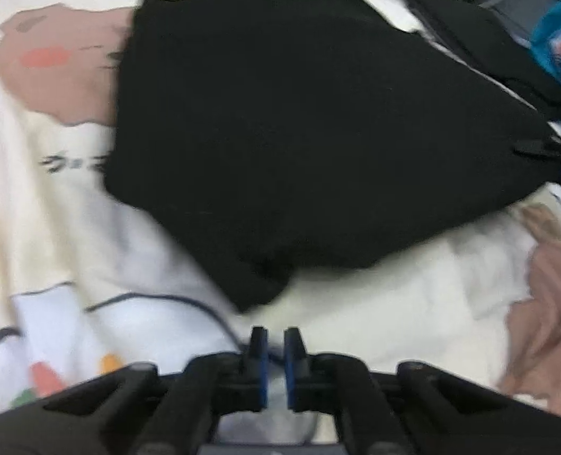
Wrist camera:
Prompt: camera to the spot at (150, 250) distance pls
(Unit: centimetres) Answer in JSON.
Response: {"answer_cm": 18.1}

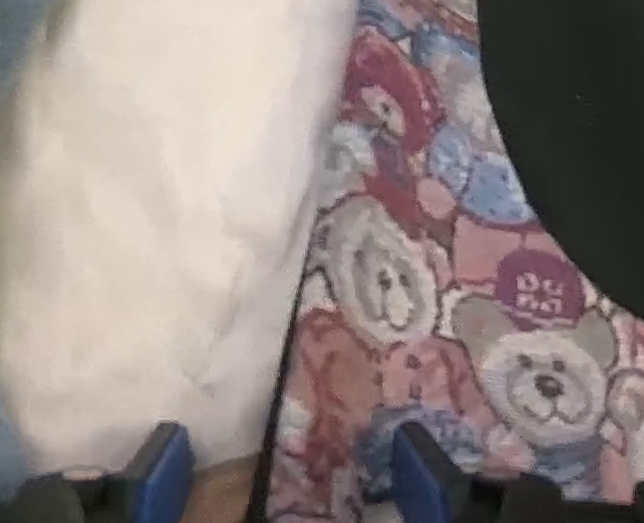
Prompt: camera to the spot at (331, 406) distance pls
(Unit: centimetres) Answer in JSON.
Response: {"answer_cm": 17.0}

